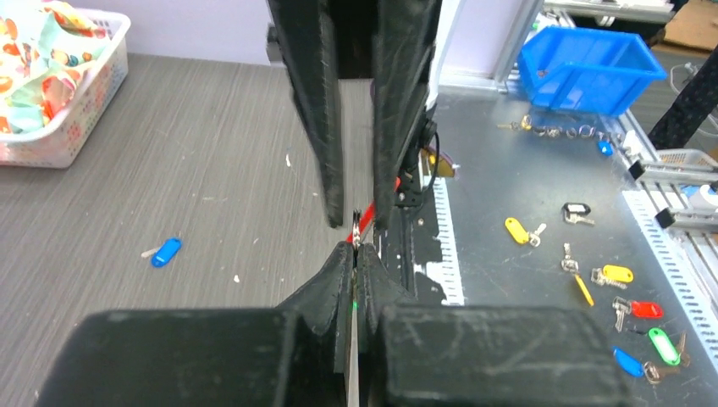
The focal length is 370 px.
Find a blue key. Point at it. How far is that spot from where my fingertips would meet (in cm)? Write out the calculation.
Where the fingertips would meet: at (352, 249), depth ~ 14.9 cm
Blue key: at (166, 252), depth ~ 51.6 cm
Forward = object depth - fingertip depth = 51.6 - 14.9 = 36.7 cm
Right of the fingertips ~ -27.0 cm
Down from the fingertips ~ 4.8 cm
Straight-line distance = sqrt(forward**2 + right**2 + down**2) = sqrt(36.7**2 + (-27.0)**2 + 4.8**2) = 45.8 cm
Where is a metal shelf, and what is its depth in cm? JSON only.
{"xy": [508, 186], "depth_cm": 65.3}
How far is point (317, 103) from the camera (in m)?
0.128
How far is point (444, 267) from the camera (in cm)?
54.4
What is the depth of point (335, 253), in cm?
12.8
